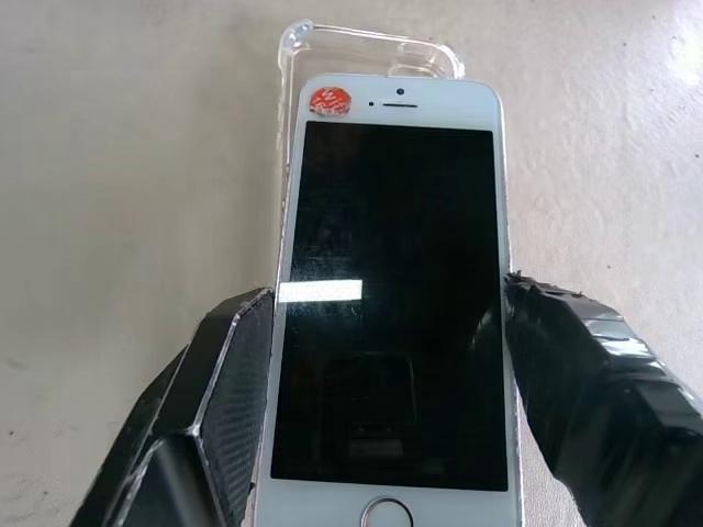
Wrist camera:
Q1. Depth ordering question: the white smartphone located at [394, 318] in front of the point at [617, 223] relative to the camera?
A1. Yes

